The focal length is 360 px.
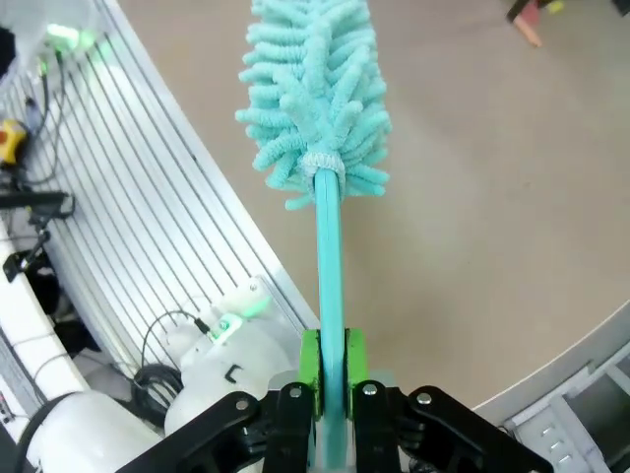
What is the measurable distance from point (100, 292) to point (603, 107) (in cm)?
89.1

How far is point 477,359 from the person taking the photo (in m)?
0.391

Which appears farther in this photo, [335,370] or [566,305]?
[566,305]

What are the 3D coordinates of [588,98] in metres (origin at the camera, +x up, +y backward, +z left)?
(0.179, -0.314, -0.338)

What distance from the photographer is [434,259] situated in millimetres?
381

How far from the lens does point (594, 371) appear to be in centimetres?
114.7

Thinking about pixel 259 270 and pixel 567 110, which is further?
pixel 259 270

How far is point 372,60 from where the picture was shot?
0.143m

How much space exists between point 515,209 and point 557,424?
1.314 m

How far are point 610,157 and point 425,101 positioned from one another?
255 millimetres

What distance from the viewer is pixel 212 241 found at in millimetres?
568

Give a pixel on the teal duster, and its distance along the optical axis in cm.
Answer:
(317, 89), 13.3 cm

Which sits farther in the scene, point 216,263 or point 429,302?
point 216,263

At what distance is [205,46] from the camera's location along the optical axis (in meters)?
0.382

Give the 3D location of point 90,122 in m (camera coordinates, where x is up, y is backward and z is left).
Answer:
(0.238, -0.571, 0.436)

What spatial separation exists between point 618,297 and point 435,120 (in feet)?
1.135

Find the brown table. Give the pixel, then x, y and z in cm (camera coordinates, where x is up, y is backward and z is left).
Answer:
[492,218], at (2.9, -36.3, -20.1)

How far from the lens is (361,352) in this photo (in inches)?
4.93

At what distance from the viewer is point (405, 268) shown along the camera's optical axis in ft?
1.273
